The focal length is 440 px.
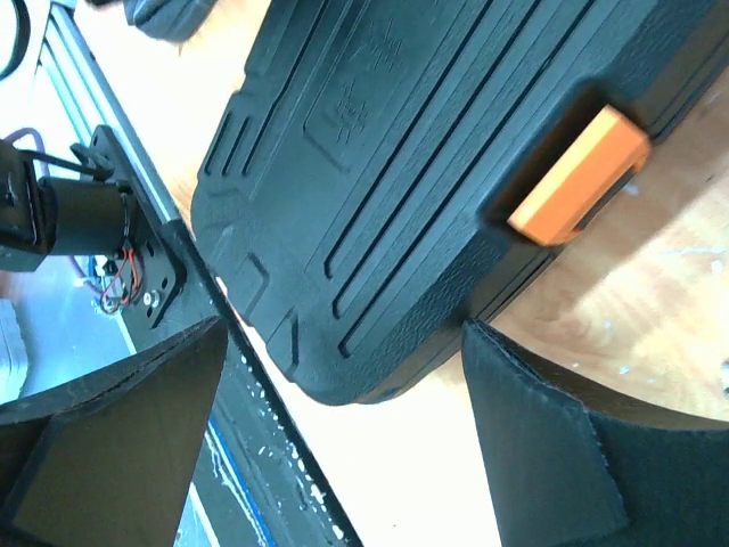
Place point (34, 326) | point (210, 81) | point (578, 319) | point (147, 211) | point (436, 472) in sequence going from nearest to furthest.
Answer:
point (578, 319), point (436, 472), point (210, 81), point (147, 211), point (34, 326)

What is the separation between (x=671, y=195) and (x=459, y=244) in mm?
81

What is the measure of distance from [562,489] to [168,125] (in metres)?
0.36

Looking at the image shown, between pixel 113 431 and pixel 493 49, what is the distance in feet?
0.41

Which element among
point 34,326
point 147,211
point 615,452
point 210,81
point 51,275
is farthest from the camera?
point 34,326

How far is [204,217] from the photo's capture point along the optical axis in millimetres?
205

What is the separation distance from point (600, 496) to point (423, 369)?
97 millimetres

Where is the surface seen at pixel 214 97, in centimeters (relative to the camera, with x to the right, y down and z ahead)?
(-10.3, -12.1, 30.9)

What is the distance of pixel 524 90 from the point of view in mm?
112

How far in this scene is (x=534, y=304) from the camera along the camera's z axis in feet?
0.58

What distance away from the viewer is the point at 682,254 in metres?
0.15

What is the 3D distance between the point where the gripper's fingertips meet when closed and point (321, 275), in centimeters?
2.2

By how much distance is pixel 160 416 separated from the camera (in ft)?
0.34

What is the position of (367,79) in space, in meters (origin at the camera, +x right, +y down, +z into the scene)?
(0.002, -0.062, 0.144)

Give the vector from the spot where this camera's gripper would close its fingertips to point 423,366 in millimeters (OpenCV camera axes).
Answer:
(29, 15, 9)

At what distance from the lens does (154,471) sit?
0.10 m

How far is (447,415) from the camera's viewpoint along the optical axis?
0.20 meters

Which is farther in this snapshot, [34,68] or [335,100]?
[34,68]

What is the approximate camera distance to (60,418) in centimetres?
6.9

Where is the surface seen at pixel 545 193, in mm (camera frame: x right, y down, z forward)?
(48, -20, 116)

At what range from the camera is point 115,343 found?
410 millimetres

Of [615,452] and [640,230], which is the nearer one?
[615,452]

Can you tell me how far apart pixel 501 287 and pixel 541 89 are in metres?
0.06

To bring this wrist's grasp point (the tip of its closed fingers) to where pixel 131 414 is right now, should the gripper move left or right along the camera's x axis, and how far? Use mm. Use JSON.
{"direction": "left", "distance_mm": 40}

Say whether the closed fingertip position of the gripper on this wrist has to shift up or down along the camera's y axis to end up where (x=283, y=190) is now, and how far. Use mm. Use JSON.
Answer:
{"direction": "up", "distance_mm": 50}

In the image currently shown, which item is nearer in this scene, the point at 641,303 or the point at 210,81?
the point at 641,303

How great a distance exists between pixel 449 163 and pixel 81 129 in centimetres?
47.4
